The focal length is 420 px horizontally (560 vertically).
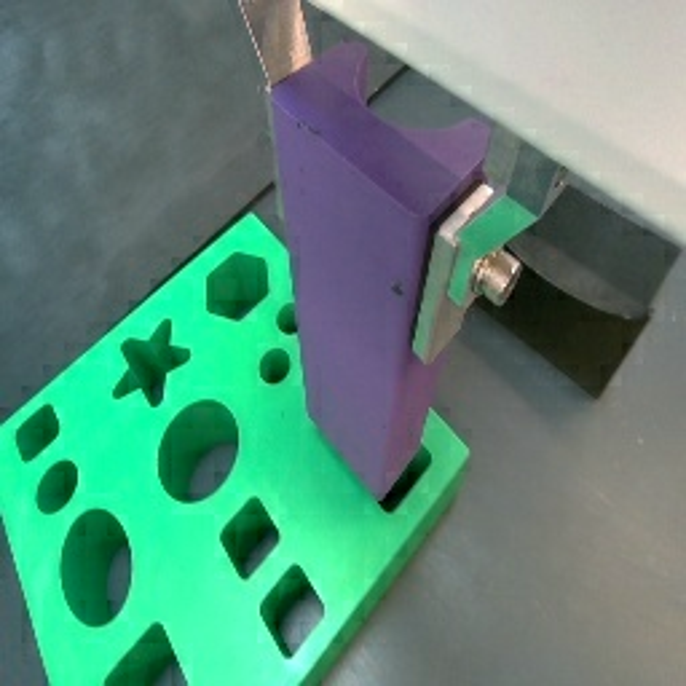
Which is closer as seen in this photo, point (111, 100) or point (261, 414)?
point (261, 414)

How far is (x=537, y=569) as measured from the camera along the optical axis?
261mm

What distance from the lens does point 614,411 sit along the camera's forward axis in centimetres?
30.0

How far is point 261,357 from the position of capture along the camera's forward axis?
0.29 meters

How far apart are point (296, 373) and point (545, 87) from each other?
0.23 m

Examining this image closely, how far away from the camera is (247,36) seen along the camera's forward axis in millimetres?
417

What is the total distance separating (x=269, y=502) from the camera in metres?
0.24

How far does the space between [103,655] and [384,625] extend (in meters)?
0.16

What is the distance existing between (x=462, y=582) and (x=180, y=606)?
0.549ft

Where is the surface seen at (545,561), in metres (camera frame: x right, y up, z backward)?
(0.133, -0.102, -0.262)

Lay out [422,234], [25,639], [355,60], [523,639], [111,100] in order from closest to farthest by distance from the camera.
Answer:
[422,234] → [355,60] → [523,639] → [25,639] → [111,100]

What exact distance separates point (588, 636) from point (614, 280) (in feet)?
0.68

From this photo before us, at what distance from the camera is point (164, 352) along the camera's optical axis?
0.32 m

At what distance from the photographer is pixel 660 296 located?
338 millimetres

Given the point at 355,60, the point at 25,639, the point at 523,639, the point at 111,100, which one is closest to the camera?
the point at 355,60

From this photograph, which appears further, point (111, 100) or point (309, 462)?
point (111, 100)

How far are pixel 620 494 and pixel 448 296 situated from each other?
238mm

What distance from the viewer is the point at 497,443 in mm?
299

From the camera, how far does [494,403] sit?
1.025 ft

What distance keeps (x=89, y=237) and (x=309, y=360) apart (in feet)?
0.88

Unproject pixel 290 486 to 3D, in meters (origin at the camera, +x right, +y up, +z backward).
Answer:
(-0.026, -0.062, -0.248)

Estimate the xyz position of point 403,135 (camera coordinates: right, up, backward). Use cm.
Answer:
(1.9, 4.3, -11.4)

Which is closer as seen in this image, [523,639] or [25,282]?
[523,639]
